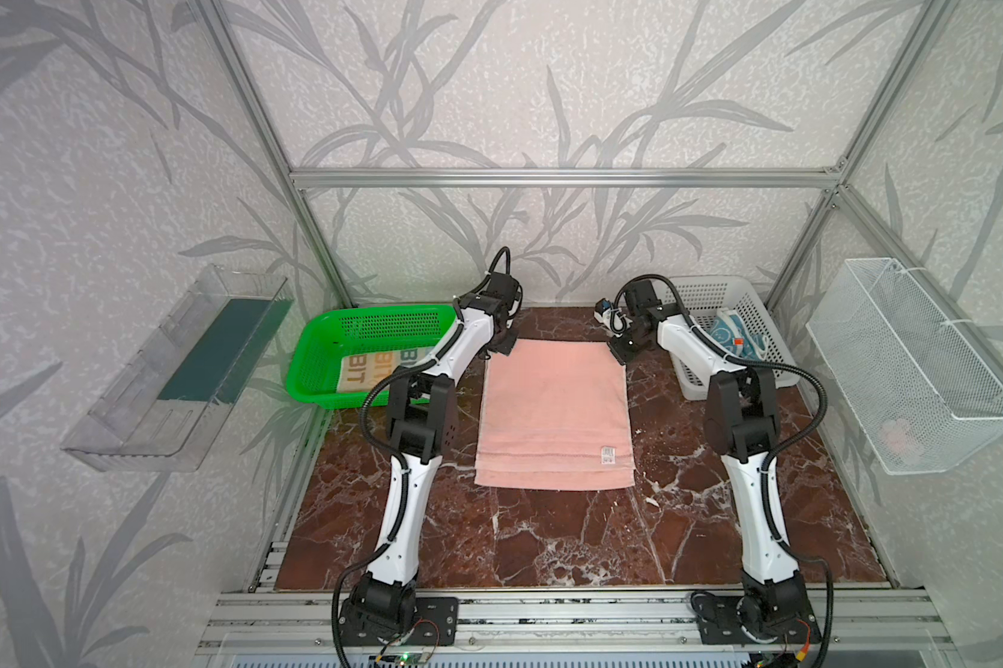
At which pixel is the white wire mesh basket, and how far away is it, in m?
(919, 411), 0.776 m
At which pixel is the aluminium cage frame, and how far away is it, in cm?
(304, 181), 95.5 cm
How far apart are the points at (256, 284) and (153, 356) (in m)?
0.28
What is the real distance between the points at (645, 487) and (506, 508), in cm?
28.9
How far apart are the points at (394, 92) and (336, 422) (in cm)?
70.5
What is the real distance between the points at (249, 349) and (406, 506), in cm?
33.8
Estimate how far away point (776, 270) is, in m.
1.20
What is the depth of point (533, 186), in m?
1.01
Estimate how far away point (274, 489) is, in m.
0.94
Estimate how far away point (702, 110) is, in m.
0.88
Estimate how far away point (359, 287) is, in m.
1.22
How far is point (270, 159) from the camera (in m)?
0.91
